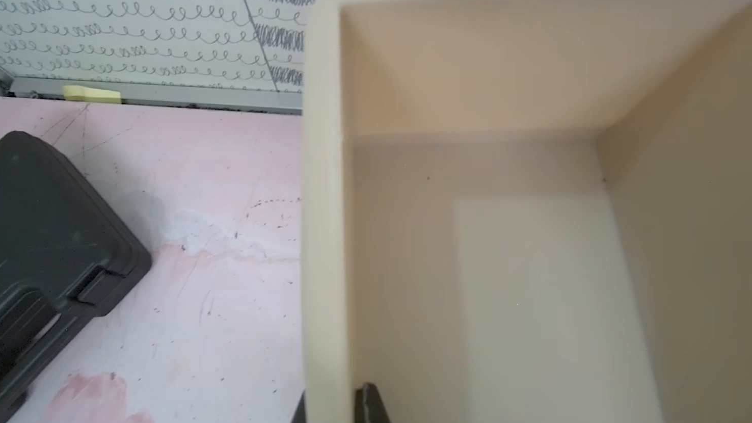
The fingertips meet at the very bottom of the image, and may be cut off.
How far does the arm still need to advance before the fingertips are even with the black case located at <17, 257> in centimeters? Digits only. 18.9
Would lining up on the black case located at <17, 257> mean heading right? No
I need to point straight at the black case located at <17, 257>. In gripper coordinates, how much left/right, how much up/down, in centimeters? left 28.1, then down 8.0
